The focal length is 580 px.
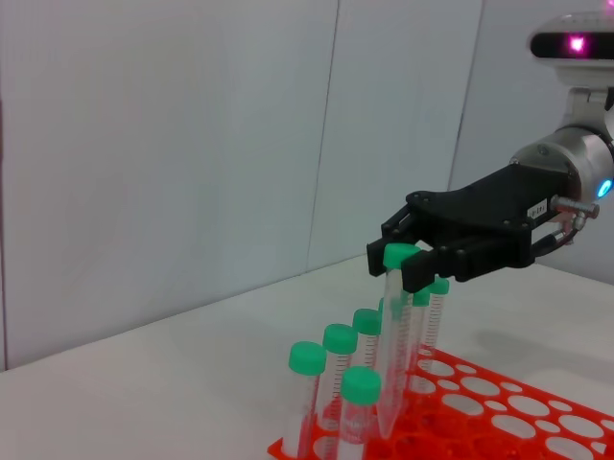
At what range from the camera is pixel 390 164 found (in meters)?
0.875

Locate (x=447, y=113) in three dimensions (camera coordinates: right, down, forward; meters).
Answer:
(0.241, -0.196, 0.963)

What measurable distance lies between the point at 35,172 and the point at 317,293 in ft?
1.195

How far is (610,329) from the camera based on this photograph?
725 millimetres

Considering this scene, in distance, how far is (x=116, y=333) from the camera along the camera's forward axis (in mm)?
577

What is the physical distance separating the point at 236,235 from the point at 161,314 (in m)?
0.122

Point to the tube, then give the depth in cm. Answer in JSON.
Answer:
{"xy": [393, 364], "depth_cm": 36.1}

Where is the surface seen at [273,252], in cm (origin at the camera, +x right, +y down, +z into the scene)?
(-3.3, 2.5, 72.7)

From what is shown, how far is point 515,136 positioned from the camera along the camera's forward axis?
95.5 cm

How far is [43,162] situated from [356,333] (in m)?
0.292

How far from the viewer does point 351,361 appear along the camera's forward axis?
0.392 meters

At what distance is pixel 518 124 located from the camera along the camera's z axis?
3.116 feet

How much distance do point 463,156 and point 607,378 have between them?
1.650ft

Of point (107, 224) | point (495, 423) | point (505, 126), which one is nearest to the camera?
point (495, 423)

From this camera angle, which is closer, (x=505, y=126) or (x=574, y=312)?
(x=574, y=312)

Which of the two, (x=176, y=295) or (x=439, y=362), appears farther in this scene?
(x=176, y=295)

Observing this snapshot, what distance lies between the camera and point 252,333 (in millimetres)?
600

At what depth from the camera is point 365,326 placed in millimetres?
381
